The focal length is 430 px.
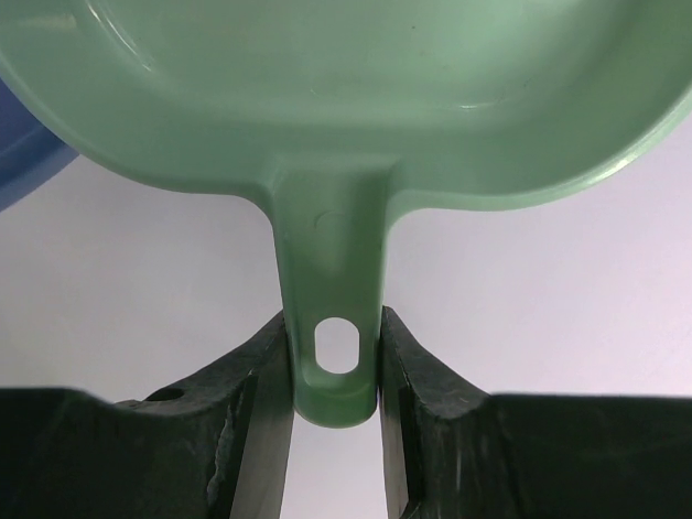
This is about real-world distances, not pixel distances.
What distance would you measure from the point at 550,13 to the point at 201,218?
8.24 inches

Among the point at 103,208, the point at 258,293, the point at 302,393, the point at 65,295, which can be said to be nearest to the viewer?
the point at 302,393

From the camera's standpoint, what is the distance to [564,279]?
20.0 cm

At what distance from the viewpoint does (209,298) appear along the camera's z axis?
272mm

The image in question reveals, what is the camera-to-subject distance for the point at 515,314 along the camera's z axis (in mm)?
212

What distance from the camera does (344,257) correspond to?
0.349 feet

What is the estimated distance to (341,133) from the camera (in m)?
0.108

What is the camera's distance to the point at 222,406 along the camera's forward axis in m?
0.065

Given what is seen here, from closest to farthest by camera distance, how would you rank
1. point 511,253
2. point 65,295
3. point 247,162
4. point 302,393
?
1. point 247,162
2. point 302,393
3. point 511,253
4. point 65,295

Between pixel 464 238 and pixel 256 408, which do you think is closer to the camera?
pixel 256 408

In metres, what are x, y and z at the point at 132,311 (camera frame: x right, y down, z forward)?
(-0.146, 0.036, 0.299)

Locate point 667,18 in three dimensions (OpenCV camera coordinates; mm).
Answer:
(69, -52, 90)

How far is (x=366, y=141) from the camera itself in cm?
10.6

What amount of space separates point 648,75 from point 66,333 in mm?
376

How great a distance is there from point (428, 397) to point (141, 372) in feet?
0.973

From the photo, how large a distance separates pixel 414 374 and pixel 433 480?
0.033 m

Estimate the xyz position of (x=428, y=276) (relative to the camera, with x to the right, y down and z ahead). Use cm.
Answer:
(4.2, 0.8, 22.1)

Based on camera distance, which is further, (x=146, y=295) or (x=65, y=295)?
(x=65, y=295)

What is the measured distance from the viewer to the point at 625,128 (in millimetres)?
90

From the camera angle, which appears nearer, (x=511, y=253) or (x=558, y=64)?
(x=558, y=64)

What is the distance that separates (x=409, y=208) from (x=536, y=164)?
3.1cm

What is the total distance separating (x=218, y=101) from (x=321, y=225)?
43mm

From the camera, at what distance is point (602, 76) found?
0.101 meters
